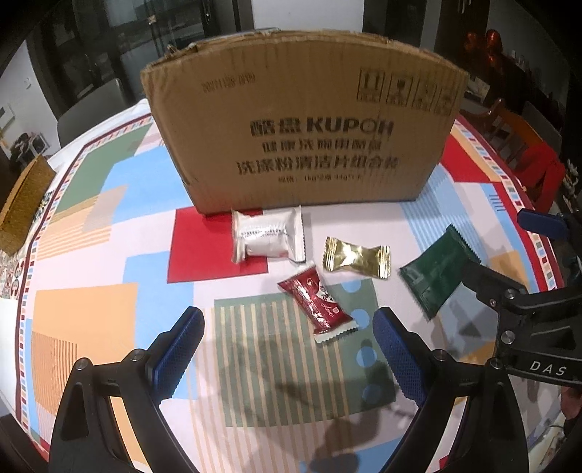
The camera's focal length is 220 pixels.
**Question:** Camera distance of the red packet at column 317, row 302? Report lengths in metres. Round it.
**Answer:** 0.15

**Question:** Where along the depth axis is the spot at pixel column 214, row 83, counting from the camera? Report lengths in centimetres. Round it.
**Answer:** 10

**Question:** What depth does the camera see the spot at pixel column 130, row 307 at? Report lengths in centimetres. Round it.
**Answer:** 17

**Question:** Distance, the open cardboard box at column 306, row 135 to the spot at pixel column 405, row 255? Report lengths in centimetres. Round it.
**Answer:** 14

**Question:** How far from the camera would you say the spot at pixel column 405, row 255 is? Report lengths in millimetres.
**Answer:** 188

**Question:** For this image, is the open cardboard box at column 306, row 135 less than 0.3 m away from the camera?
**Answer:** yes

